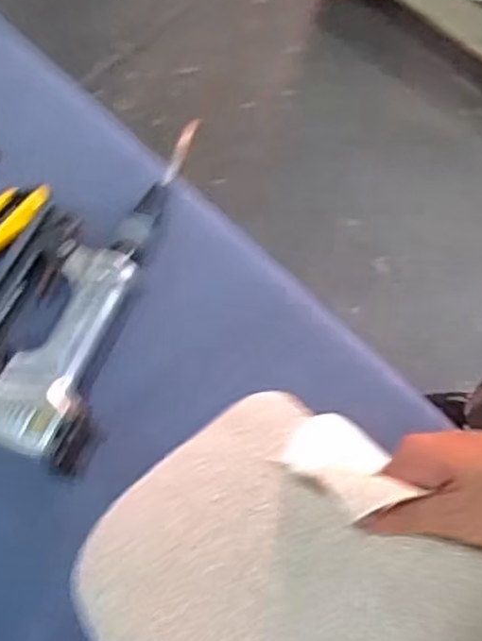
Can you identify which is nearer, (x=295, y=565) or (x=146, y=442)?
(x=295, y=565)

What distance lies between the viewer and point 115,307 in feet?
1.810

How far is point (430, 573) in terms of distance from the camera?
1.195ft

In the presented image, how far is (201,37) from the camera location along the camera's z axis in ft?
5.796

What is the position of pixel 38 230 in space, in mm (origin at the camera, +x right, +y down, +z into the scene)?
(-165, -69, 581)

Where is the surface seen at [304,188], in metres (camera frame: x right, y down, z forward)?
(0.138, -0.274, 1.552)

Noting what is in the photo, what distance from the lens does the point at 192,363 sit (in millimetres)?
554

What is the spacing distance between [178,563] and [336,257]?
115.1 cm

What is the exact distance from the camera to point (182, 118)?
5.396ft

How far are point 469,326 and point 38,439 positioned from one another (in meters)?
1.092

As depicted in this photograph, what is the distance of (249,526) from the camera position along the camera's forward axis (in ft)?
1.287

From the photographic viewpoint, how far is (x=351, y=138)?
1.608 m

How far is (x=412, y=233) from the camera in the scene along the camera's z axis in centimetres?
149.8

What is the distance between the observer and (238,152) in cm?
159.8

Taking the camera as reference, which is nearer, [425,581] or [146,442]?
[425,581]

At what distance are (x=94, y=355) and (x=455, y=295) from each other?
1.050m

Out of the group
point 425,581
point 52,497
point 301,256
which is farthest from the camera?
point 301,256

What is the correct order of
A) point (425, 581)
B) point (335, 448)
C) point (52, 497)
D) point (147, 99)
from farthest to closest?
point (147, 99) → point (52, 497) → point (335, 448) → point (425, 581)

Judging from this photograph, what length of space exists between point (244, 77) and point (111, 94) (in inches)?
11.98

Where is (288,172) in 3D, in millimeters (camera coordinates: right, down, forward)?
(104, -311, 1571)

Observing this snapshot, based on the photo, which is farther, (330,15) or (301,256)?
(330,15)

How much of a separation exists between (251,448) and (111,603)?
0.125 metres

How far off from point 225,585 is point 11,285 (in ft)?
1.021
